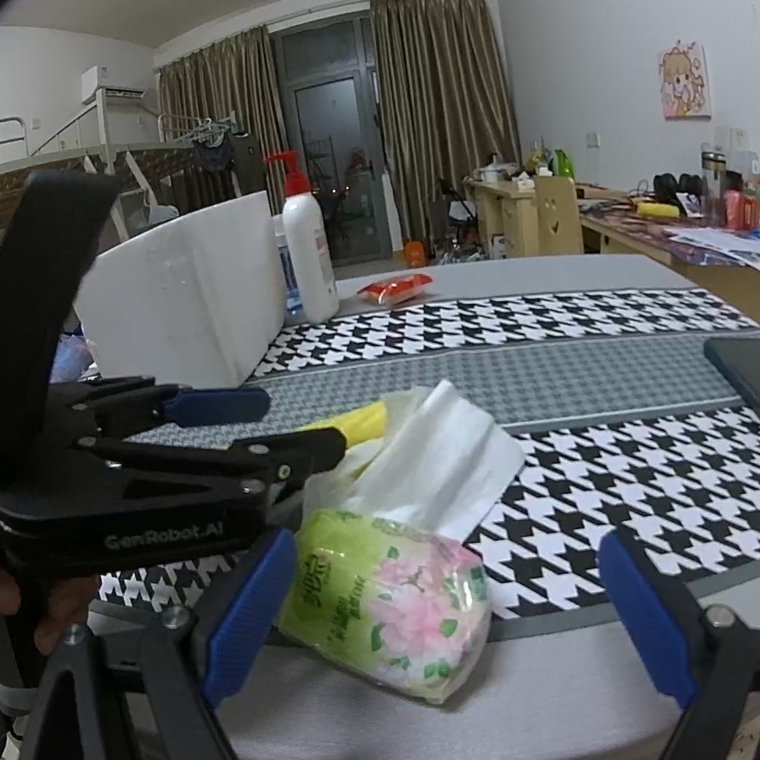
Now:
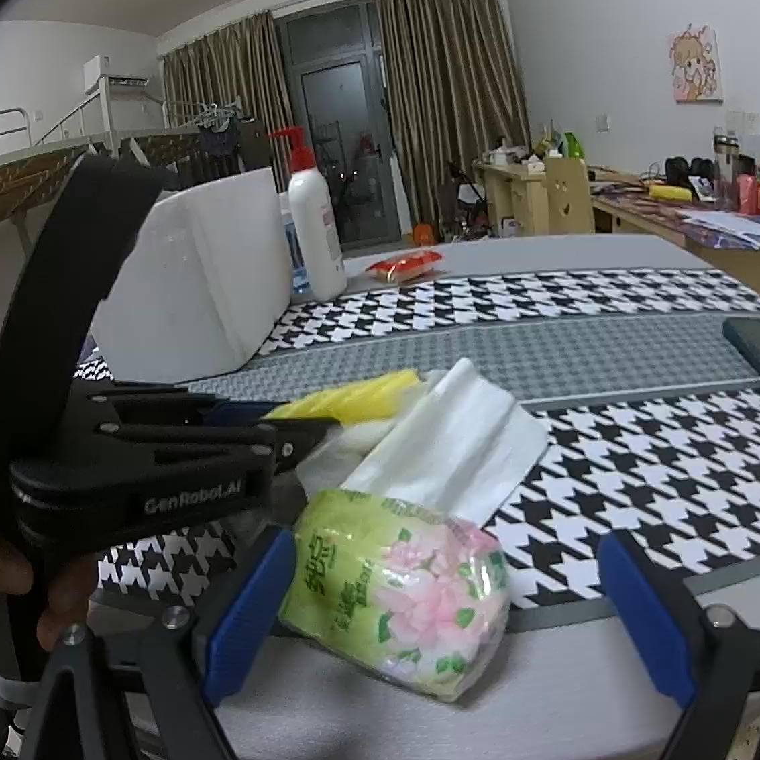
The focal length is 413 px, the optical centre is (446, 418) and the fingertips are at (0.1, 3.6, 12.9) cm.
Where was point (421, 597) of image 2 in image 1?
[409, 609]
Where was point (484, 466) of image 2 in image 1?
[465, 485]
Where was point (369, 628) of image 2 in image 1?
[362, 638]
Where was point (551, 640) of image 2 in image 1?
[532, 648]
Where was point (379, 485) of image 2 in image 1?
[369, 506]
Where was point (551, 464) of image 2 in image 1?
[533, 484]
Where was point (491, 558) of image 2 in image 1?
[472, 573]
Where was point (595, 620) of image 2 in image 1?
[573, 630]
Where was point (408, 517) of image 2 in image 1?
[397, 536]
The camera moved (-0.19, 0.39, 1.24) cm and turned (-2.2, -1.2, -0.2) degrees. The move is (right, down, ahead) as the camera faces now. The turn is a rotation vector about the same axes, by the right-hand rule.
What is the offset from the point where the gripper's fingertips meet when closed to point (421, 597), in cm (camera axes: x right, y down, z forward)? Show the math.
In image 1: (409, 609)
Lens distortion: too large to triangulate
Estimated depth ≈ 11.0 cm
Right of the camera ≈ -0.7 cm
Down from the camera ≈ 5.1 cm
Offset = (right, down, depth) - fingertips = (-0.7, 5.1, 11.0) - (0.1, 3.6, 12.9) = (-0.8, 1.5, -1.9) cm
Would closing now pinch that exact spot? yes
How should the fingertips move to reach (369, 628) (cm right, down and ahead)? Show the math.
In image 1: (362, 638)
Lens distortion: too large to triangulate
Estimated depth ≈ 11.3 cm
Right of the camera ≈ -2.4 cm
Down from the camera ≈ 6.5 cm
Offset = (right, down, depth) - fingertips = (-2.4, 6.5, 11.3) - (0.1, 3.6, 12.9) = (-2.5, 2.9, -1.6) cm
Would closing now pinch that exact spot? no
